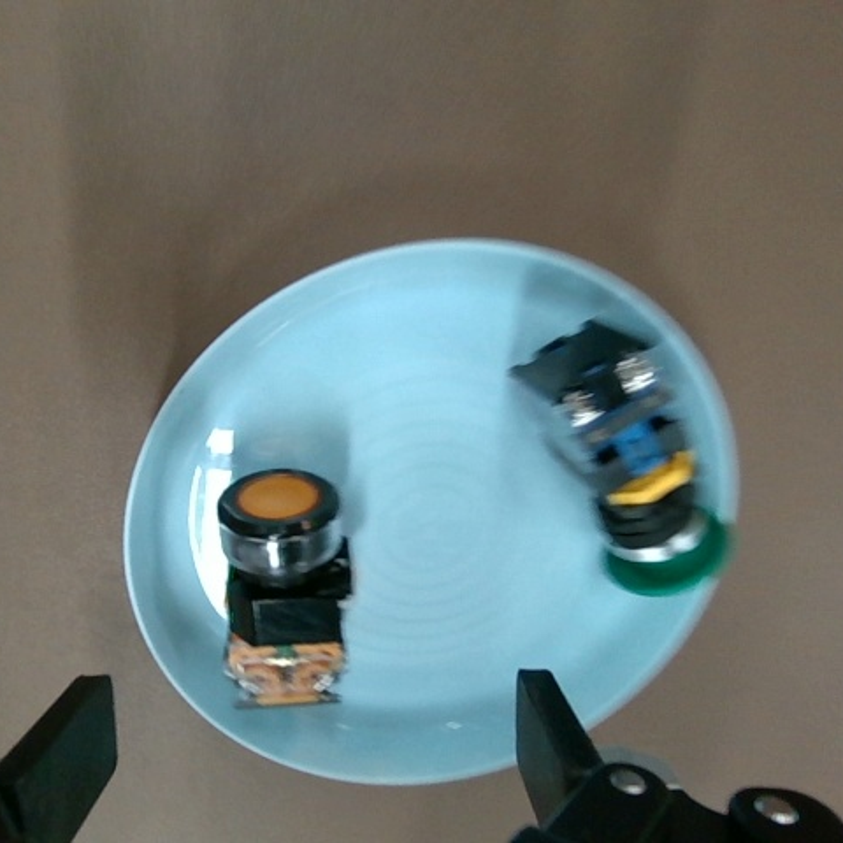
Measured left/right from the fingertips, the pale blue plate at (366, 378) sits 1 cm right.
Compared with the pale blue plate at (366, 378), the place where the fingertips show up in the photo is lower.
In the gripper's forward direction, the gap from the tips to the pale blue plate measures 4 cm.
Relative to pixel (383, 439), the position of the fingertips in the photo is lower.
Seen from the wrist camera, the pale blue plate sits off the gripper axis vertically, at 7 cm up.
